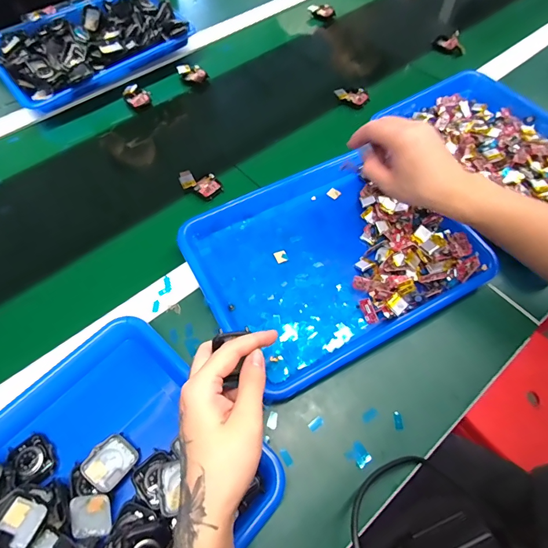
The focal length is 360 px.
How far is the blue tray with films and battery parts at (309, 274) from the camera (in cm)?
46.3
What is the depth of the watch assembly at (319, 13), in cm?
77.3
